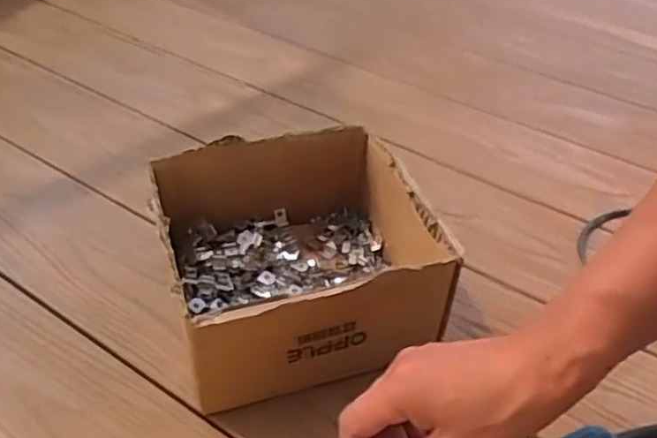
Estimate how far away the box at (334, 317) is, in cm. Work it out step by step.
Edges: (182, 315), (459, 246)
Physical size: about 24.9 cm
Size in the image = sqrt((459 - 182)^2 + (315 - 246)^2) = 285 px
Focal length: about 680 px
Depth = focal length * physical size / size in the image = 680 * 24.9 / 285 = 59.4 cm
